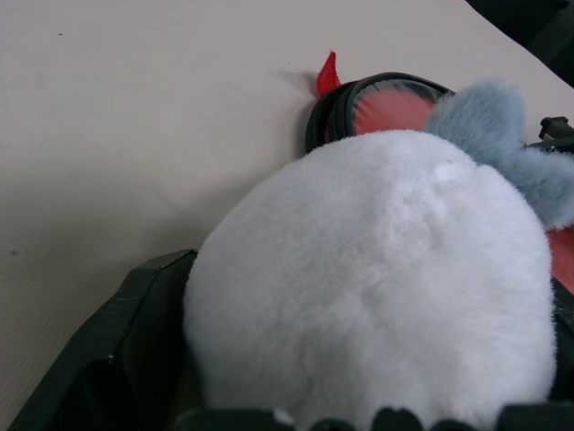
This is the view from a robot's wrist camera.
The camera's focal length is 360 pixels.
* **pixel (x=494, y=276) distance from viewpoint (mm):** 61
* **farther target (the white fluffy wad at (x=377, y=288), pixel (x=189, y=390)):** pixel (x=189, y=390)
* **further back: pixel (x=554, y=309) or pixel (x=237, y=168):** pixel (x=237, y=168)
